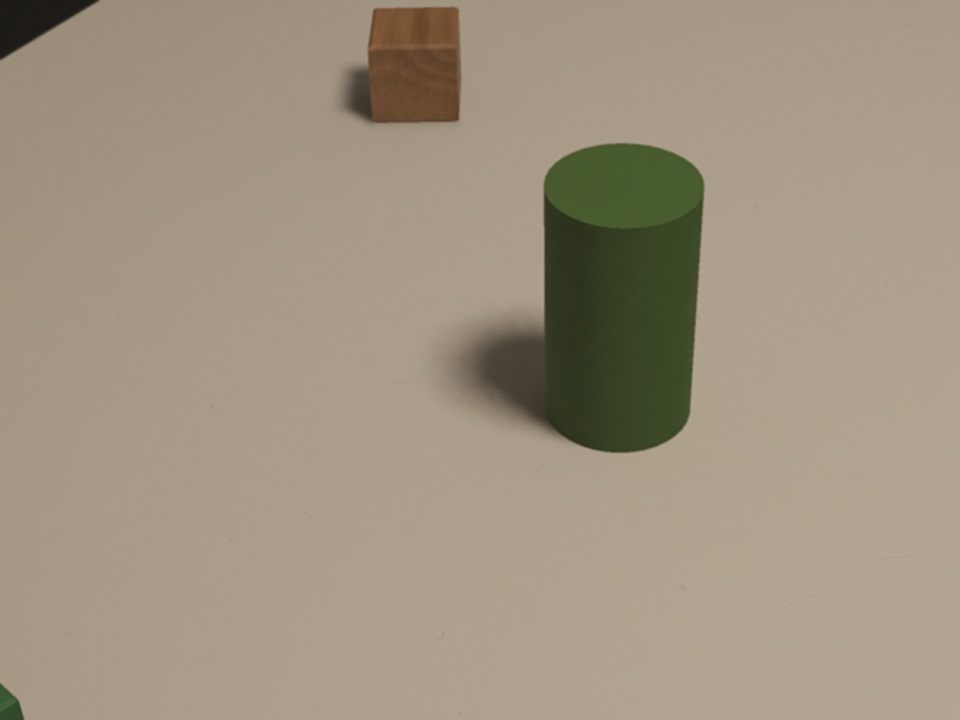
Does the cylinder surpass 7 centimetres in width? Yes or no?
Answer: No
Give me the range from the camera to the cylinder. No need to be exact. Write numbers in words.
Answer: Forty-eight centimetres
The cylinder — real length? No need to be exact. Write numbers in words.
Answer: Nine centimetres
